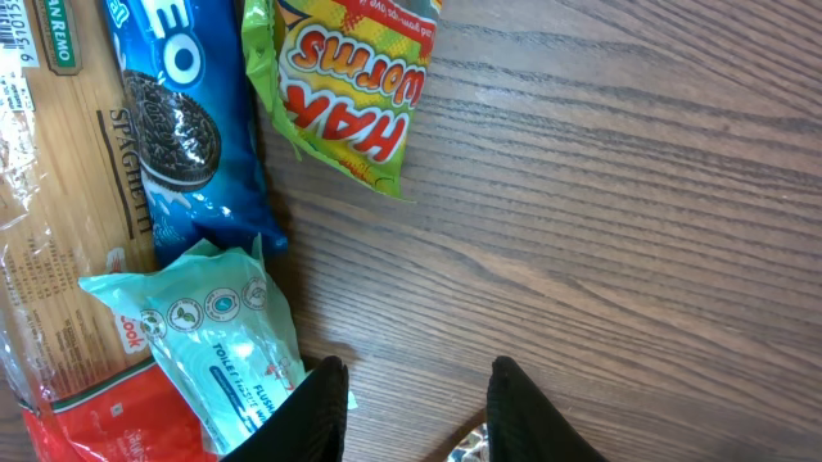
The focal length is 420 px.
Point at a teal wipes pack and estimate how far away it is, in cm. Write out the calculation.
Position in the image: (209, 306)
Edges: (158, 363), (266, 273)
Span in pixels = sqrt((266 - 158)**2 + (363 - 273)**2) = 141 px
Real span ~ 5.9 cm
Distance from the camera = focal length * real span / span in pixels = 420 * 5.9 / 141 = 17.6 cm
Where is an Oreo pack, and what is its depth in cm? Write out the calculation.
Position in the image: (175, 39)
Edges: (139, 136), (250, 112)
Span in pixels = sqrt((250 - 139)**2 + (136 - 112)**2) = 114 px
Real span ~ 4.3 cm
Distance from the camera = focal length * real span / span in pixels = 420 * 4.3 / 114 = 15.8 cm
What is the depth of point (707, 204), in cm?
22.4
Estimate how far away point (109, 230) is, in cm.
17.5
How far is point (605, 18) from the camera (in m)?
0.19
